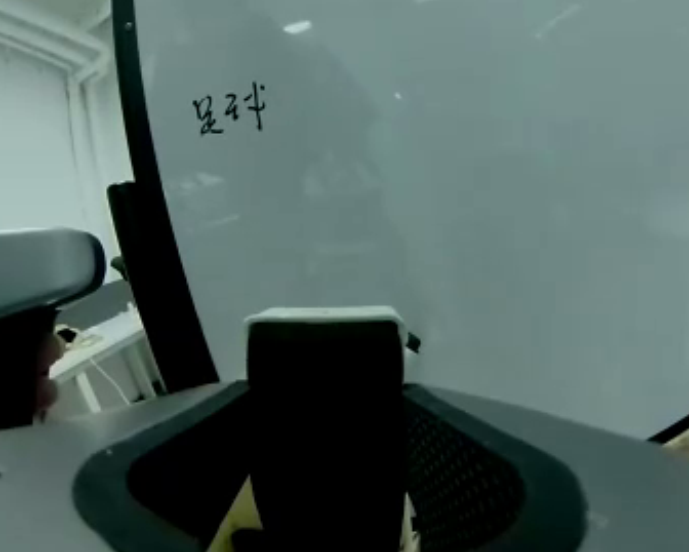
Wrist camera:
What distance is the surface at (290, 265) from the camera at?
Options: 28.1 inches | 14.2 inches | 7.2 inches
7.2 inches

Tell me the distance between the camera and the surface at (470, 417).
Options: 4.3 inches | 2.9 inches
2.9 inches

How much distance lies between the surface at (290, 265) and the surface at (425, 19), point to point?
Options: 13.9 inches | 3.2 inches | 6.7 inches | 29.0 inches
6.7 inches

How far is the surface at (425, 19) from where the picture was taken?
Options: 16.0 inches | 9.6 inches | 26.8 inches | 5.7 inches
5.7 inches

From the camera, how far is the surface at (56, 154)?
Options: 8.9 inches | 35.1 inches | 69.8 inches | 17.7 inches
69.8 inches

